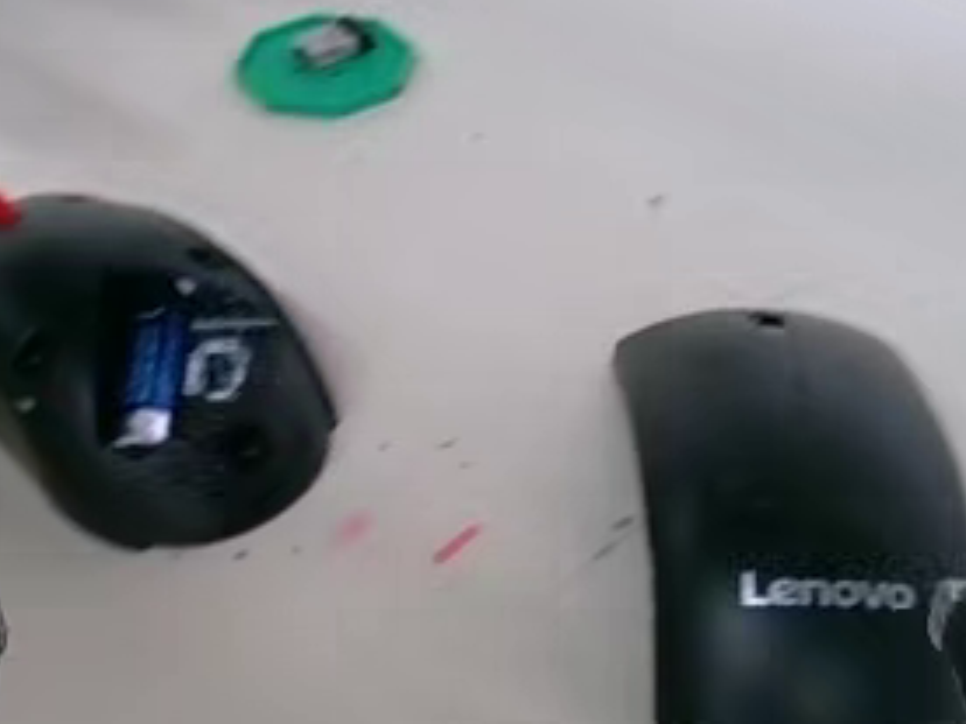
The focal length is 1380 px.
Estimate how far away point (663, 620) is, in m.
0.226
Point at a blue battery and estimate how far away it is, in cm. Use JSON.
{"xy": [162, 334], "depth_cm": 25.6}
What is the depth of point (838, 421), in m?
0.238
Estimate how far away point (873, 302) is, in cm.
29.7
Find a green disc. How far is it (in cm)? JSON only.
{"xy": [355, 71], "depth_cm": 36.6}
